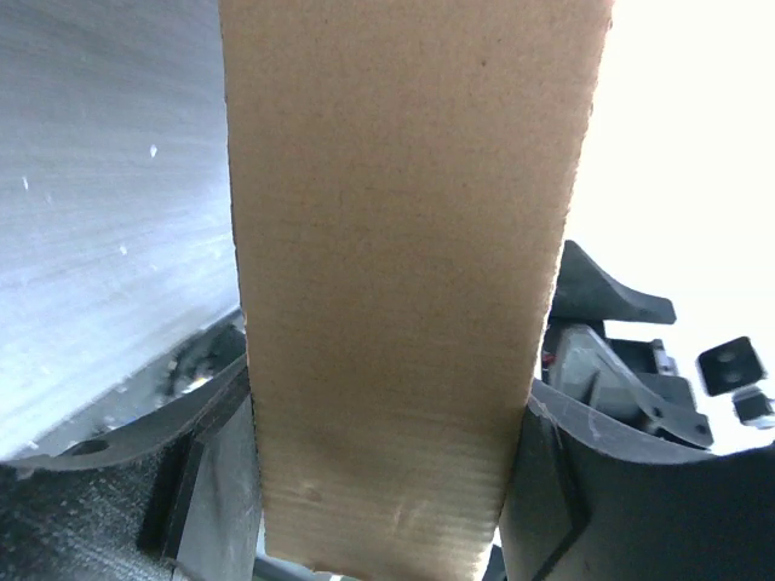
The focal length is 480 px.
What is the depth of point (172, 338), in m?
0.45
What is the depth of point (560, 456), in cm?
7.2
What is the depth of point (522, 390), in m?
0.09
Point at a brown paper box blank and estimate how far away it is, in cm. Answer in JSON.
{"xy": [407, 132], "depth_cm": 7.6}
